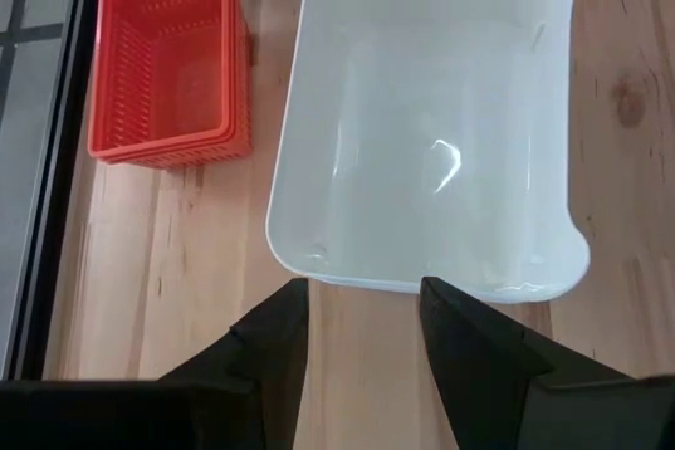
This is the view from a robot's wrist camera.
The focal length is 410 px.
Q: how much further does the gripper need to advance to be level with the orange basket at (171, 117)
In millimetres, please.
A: 288 millimeters
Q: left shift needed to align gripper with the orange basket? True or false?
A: true
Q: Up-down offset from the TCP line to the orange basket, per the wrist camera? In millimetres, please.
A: 23 millimeters up
